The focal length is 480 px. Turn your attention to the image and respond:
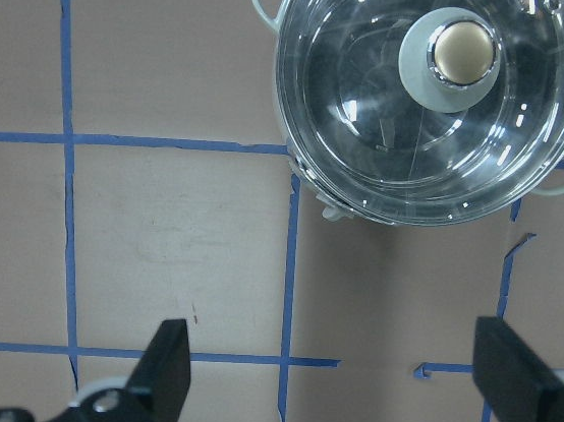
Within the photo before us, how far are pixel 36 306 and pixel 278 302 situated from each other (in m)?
0.27

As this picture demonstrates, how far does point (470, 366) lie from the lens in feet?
1.75

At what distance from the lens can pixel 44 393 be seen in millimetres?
546

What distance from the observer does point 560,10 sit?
351mm

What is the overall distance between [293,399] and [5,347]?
32.8 centimetres

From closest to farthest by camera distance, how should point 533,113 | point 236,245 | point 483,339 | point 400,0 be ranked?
point 483,339 < point 533,113 < point 400,0 < point 236,245

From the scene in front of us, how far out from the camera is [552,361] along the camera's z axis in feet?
1.74

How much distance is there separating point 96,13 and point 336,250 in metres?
0.34

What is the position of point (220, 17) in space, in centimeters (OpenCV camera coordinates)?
(-6.2, -19.4, 48.0)

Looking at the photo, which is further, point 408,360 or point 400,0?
point 408,360

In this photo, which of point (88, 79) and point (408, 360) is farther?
point (408, 360)

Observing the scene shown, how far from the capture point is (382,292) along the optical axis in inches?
20.51

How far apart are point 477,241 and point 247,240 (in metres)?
0.25

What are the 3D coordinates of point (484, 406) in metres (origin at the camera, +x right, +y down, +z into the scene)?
(0.233, 0.226, 0.541)

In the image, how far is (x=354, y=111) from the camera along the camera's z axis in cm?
44.5

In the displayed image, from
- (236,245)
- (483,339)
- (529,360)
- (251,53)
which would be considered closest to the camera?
(529,360)

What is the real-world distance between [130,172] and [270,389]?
0.29 m

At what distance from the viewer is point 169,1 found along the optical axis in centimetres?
47.9

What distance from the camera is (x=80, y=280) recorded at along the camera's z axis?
0.53 metres

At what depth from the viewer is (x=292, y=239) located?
1.688ft

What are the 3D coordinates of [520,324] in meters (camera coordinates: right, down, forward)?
(0.267, 0.128, 0.524)

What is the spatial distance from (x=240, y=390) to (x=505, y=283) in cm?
32.0

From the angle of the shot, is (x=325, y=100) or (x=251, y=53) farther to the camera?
(x=251, y=53)
